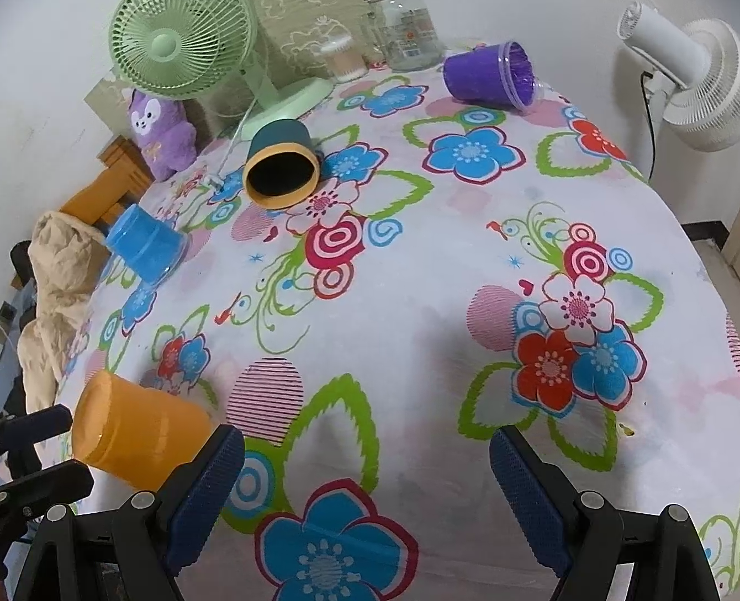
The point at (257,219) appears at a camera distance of 11.9 in.
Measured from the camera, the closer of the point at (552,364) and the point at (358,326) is the point at (552,364).
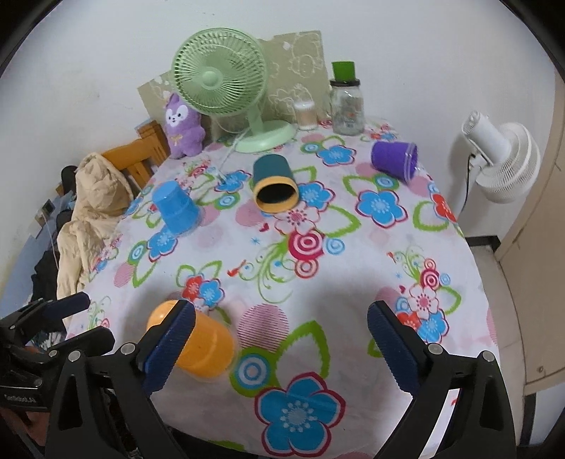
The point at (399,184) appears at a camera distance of 12.8 in.
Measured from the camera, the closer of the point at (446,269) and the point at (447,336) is the point at (447,336).
